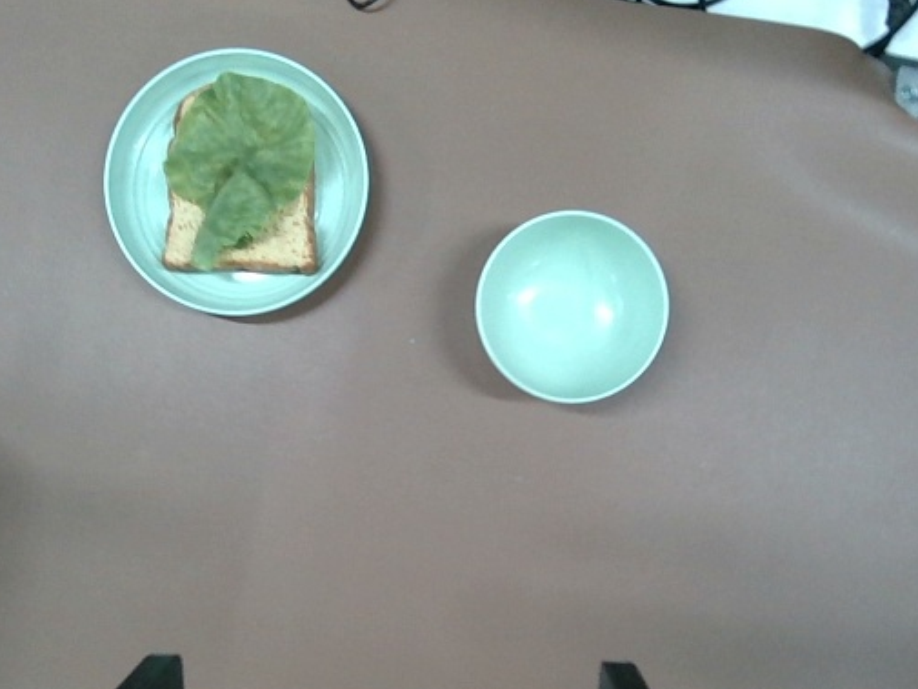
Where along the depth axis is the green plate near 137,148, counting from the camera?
53.2 centimetres.
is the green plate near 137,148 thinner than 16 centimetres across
No.
